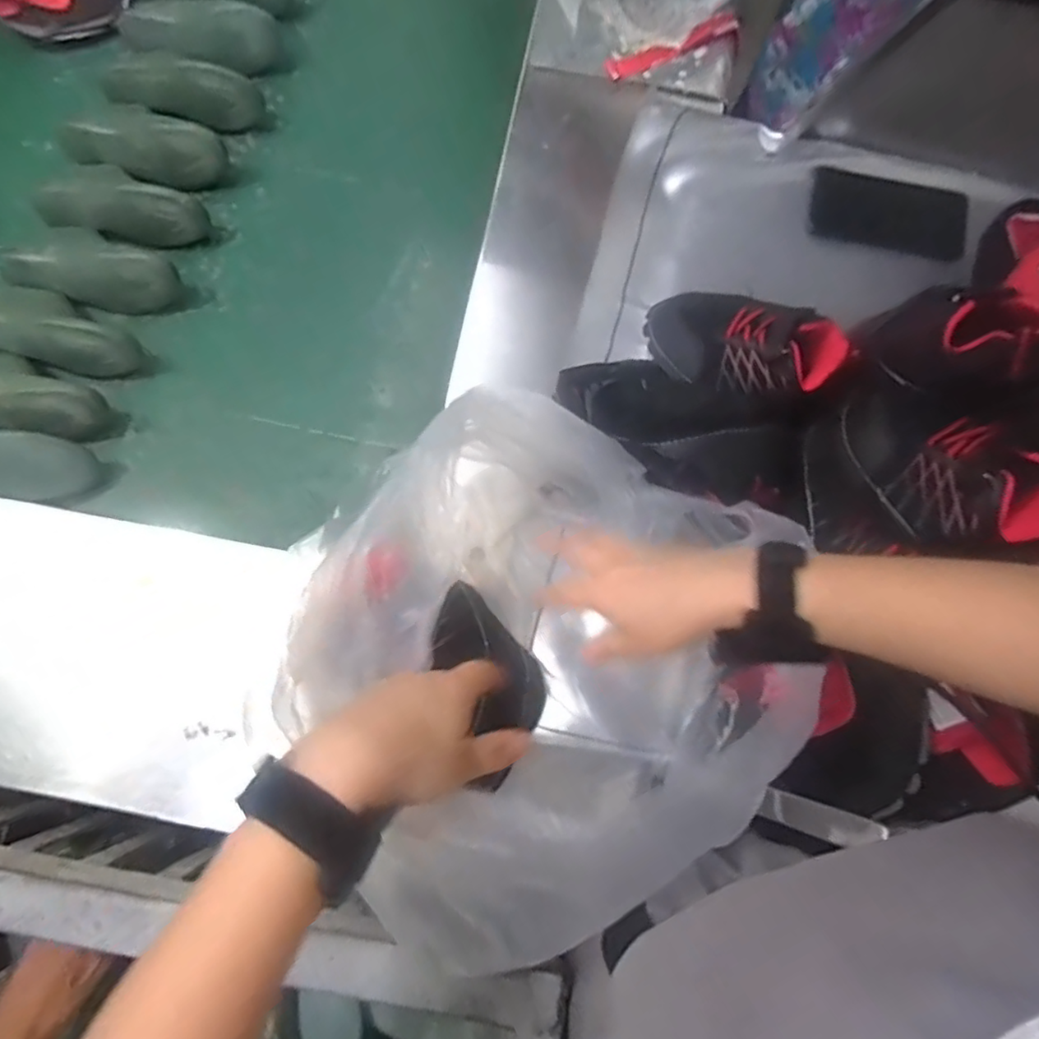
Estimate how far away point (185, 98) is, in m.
0.671
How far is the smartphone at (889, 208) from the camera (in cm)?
66.7
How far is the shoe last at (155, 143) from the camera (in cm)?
68.1
